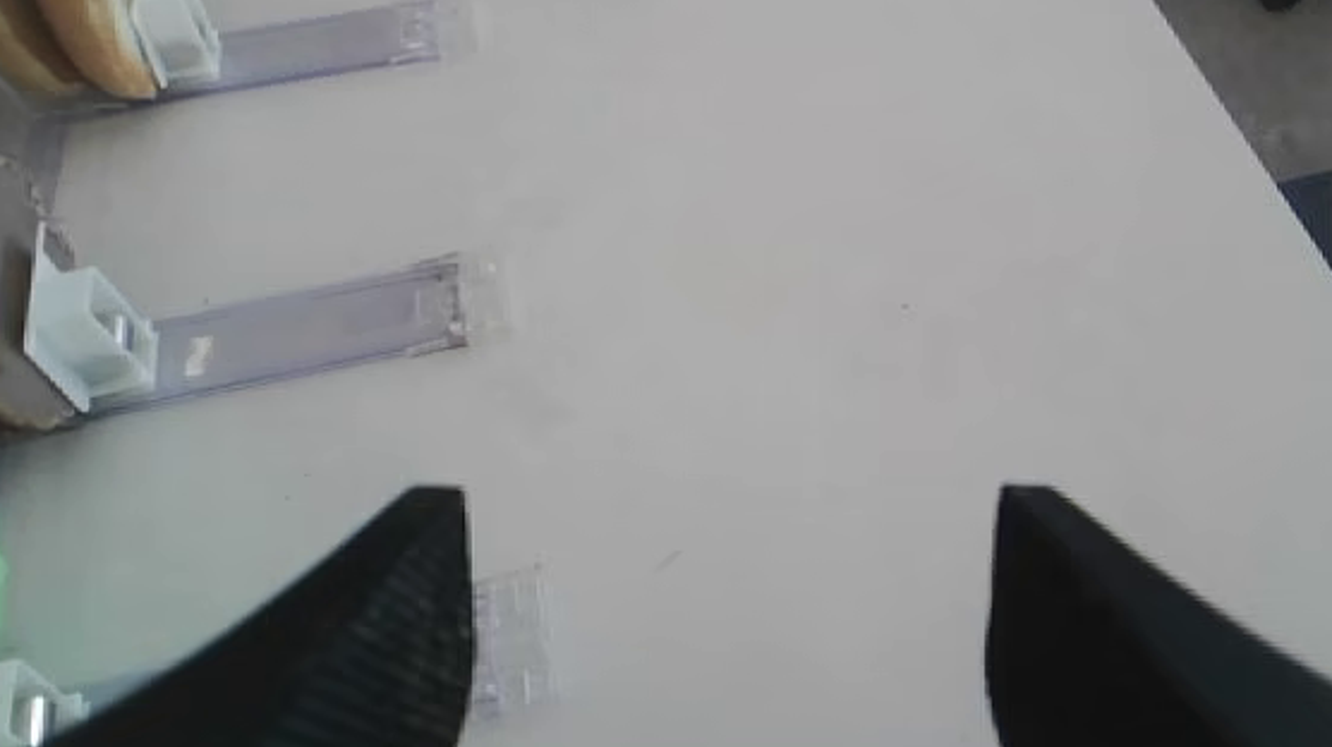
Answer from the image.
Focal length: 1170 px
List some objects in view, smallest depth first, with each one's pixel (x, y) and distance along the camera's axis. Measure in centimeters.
clear plastic strip: [516, 673], 32.1 cm
white plastic clip: [82, 333], 35.6 cm
clear plastic strip: [456, 300], 40.2 cm

